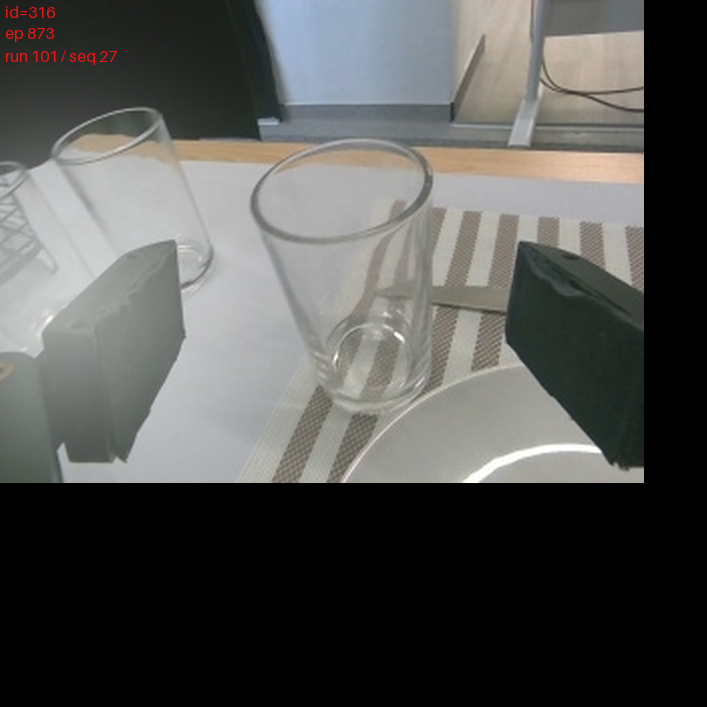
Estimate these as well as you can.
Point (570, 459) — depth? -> 16.9 centimeters, roughly.
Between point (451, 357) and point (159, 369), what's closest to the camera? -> The closer one is point (159, 369).
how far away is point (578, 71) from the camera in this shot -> Estimated at 183.9 centimeters.
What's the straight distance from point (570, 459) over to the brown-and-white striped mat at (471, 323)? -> approx 7.5 centimeters
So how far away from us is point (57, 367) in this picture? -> Approximately 6.3 centimeters.
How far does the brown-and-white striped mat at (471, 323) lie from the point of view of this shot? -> Its depth is about 22.9 centimeters.
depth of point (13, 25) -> About 109.8 centimeters from the camera.
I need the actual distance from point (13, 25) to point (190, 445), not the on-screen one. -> Roughly 133.9 centimeters in a straight line.
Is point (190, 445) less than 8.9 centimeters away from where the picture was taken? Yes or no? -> No
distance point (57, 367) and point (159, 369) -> About 2.2 centimeters.
